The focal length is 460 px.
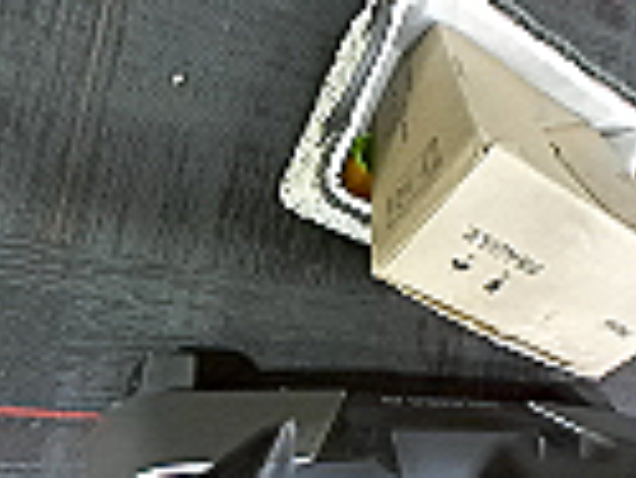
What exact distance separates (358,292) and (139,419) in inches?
13.43

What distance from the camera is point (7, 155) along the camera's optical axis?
534mm

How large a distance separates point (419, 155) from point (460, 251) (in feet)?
0.30

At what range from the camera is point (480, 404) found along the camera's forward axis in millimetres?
507

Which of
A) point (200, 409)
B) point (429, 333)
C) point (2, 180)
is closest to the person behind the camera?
point (200, 409)

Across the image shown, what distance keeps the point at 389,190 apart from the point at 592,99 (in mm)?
338

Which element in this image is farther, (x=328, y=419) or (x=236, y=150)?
(x=236, y=150)

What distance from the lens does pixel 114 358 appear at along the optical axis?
55.9 centimetres

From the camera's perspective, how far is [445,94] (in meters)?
0.40

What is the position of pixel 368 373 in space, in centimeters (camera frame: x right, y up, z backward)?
(7.3, -19.3, -64.2)

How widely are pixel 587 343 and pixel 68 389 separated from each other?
0.57 metres

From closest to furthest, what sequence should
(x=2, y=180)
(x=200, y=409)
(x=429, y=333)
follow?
(x=200, y=409), (x=2, y=180), (x=429, y=333)

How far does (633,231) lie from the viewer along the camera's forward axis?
33.5cm

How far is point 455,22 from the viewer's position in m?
0.53

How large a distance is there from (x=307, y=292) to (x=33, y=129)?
374 mm

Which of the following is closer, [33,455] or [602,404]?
[33,455]

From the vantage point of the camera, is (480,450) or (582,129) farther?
(582,129)

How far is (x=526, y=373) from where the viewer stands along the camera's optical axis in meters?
0.71

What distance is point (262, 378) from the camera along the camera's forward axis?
1.980ft

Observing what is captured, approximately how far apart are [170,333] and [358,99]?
0.36 metres

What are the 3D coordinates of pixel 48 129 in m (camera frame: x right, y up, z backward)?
(-0.307, 0.125, -0.545)

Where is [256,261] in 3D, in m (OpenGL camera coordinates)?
(-0.079, -0.030, -0.603)

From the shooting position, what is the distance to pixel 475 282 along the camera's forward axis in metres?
0.38
